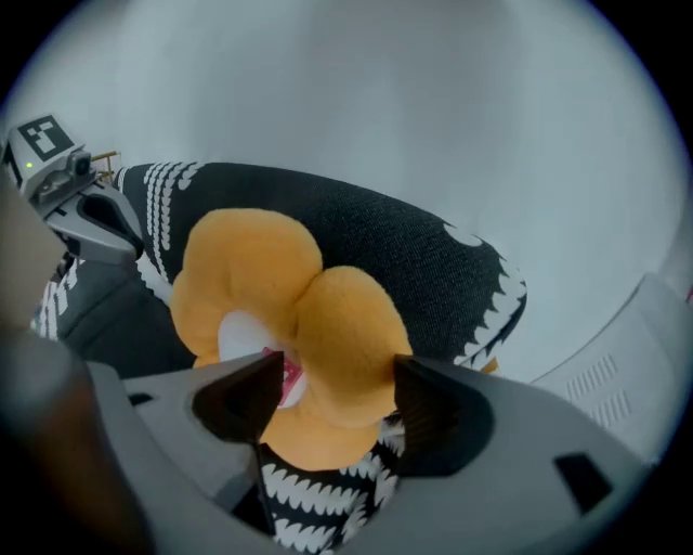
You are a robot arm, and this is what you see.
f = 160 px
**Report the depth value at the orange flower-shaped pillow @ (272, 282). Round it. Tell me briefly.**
I'd estimate 12 centimetres.

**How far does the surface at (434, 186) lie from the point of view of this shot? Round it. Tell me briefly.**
I'd say 14 centimetres.

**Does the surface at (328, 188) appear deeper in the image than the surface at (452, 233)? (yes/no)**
yes

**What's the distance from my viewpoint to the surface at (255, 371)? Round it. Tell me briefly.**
That's 6 centimetres.

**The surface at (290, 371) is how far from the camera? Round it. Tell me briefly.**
I'd say 13 centimetres.

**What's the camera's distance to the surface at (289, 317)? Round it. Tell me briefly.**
I'd say 13 centimetres.

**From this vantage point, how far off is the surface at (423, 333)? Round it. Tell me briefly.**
Its depth is about 14 centimetres.

